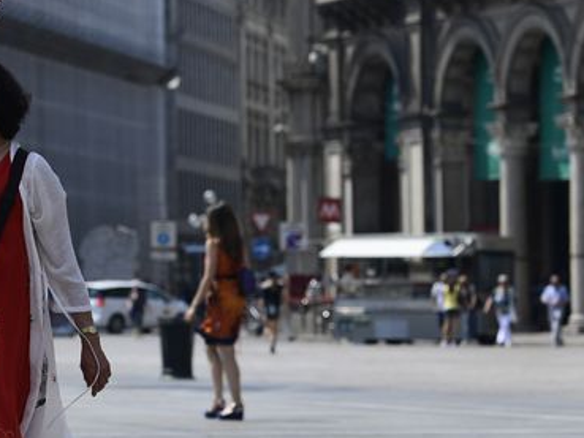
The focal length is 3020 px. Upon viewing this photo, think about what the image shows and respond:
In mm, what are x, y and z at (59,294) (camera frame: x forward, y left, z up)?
(9605, 741, -242)

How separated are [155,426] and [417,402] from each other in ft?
19.4

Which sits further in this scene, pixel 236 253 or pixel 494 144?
pixel 494 144

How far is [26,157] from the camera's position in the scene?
31.3ft

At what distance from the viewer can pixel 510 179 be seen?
69702mm

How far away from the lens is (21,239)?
948 centimetres

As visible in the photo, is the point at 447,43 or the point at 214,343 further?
the point at 447,43

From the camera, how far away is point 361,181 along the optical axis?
79.1 metres

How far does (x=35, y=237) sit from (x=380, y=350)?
47.4m

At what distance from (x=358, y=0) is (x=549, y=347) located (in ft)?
65.0

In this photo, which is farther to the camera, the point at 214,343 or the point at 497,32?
the point at 497,32

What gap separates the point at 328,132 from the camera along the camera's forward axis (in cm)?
7943

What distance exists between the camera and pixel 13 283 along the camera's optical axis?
9454 millimetres

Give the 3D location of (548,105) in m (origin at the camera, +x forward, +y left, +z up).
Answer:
(68.88, -5.82, 2.59)

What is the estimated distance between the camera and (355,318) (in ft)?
214

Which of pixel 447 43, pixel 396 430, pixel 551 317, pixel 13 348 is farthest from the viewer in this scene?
pixel 447 43

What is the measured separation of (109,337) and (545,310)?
12.2 meters

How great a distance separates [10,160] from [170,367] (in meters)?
27.3

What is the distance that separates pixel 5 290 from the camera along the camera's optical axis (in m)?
9.44

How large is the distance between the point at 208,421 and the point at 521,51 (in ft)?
149

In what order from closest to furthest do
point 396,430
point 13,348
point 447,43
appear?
point 13,348
point 396,430
point 447,43

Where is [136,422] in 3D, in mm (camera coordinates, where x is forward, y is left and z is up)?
(24165, 1242, -1636)

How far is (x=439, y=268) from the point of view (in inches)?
2667
